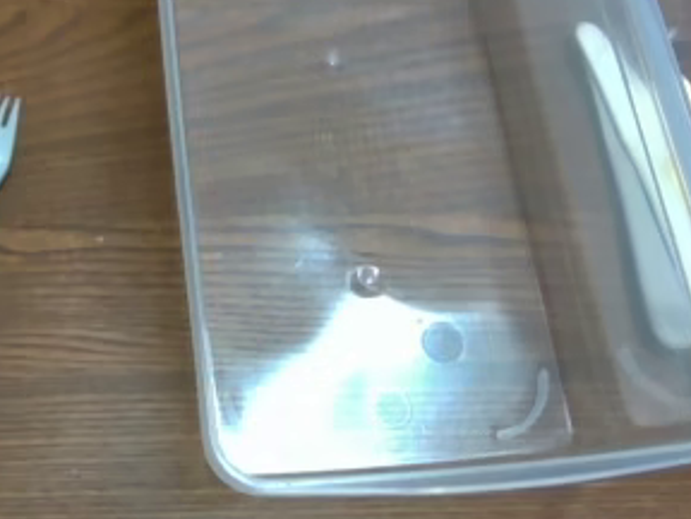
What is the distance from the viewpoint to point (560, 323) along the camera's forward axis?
15.12 inches

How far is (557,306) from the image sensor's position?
38.7 cm

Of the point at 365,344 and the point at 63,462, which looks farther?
the point at 365,344

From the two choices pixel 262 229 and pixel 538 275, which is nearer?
pixel 262 229

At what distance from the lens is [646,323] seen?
34.4 cm

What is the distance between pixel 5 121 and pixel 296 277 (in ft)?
0.51

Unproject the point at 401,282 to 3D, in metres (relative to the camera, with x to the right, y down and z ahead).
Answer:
(0.024, 0.011, 0.373)

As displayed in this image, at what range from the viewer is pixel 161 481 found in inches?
12.34

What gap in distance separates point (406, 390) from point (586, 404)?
81 mm

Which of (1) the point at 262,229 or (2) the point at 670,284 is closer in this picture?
(2) the point at 670,284

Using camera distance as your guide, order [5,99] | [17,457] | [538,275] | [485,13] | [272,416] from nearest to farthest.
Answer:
[17,457] → [272,416] → [5,99] → [538,275] → [485,13]

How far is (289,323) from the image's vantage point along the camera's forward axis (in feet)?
1.15

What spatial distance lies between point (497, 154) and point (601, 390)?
0.12m

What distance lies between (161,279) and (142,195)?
0.04 meters

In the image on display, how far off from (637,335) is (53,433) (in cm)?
25.3

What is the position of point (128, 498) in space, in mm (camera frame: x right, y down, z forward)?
(-89, 98, 308)

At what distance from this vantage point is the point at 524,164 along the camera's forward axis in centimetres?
41.1

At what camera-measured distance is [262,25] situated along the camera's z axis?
0.41 m

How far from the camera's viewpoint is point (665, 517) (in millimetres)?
363

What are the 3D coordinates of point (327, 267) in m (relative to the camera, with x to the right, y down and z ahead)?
(-0.010, 0.004, 0.366)

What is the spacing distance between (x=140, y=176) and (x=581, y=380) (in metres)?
0.22

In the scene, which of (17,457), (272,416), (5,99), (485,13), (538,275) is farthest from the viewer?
(485,13)

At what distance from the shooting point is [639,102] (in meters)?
0.33
